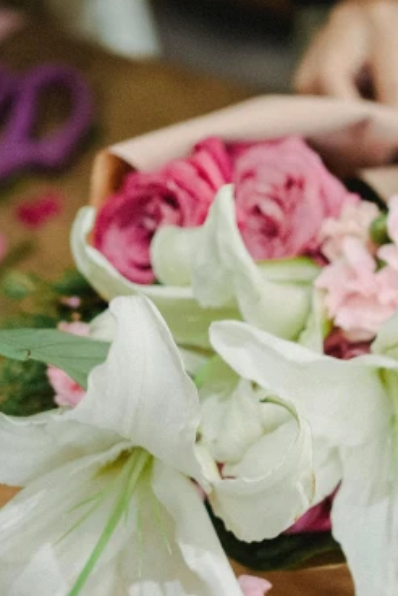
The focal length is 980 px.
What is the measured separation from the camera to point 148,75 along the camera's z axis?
0.98m

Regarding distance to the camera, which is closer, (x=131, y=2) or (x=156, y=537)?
(x=156, y=537)

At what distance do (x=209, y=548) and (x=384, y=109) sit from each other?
31 cm

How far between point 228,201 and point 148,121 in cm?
53

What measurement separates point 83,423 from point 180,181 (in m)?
0.17

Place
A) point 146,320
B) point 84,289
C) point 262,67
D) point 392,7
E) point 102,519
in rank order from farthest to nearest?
1. point 262,67
2. point 392,7
3. point 84,289
4. point 102,519
5. point 146,320

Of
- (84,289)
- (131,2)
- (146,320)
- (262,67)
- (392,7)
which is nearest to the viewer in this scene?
(146,320)

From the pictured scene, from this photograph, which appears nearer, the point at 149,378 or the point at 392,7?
the point at 149,378

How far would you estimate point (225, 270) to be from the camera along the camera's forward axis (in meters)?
0.42

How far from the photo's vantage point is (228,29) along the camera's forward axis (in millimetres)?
2263

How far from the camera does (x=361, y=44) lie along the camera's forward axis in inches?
29.7

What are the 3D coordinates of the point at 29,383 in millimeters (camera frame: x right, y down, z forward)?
(-88, 45, 516)

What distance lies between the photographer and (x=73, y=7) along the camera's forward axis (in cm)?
151

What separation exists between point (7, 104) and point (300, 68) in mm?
313

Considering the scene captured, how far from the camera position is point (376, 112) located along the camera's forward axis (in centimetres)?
58

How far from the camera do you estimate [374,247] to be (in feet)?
1.55

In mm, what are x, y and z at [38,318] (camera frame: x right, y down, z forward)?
(-89, 12, 553)

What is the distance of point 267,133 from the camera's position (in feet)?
1.86

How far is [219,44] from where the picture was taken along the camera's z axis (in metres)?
2.23

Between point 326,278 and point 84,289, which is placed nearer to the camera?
point 326,278

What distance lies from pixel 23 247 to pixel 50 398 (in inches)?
13.1

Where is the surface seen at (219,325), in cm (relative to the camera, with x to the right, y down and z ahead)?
(1, 1, 37)

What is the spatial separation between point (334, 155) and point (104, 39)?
1.00 metres
